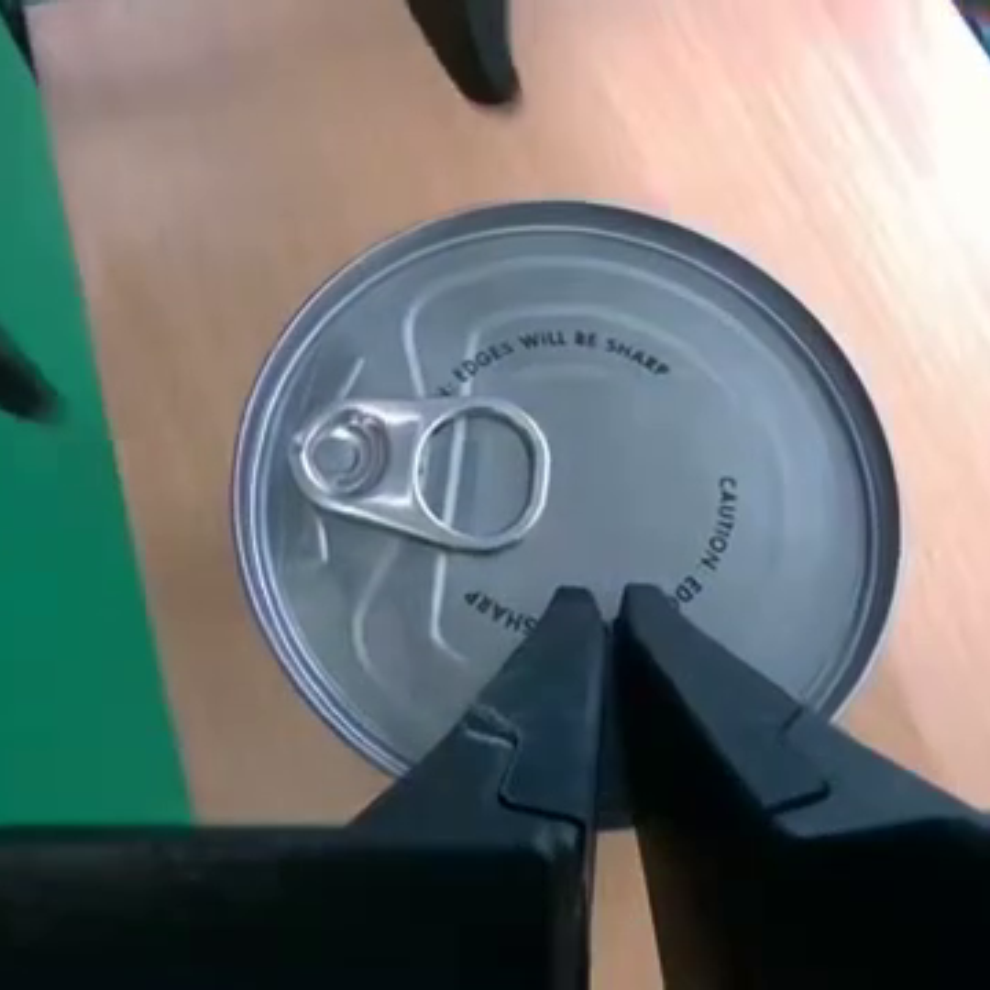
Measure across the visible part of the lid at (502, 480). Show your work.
Actual size ≈ 8.3 cm
Edges: (238, 518), (878, 428)
Apparent size = √((878 - 238)² + (518 - 428)²) = 646 px
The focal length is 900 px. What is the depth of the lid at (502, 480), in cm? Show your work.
Depth = focal length × actual size / apparent size = 900 × 8.3 / 646 = 11.6 cm
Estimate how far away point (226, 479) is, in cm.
12.8
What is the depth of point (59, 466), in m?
0.276
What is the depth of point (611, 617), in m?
0.105
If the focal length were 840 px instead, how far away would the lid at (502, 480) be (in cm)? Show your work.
Depth = focal length × actual size / apparent size = 840 × 8.3 / 646 = 10.8 cm
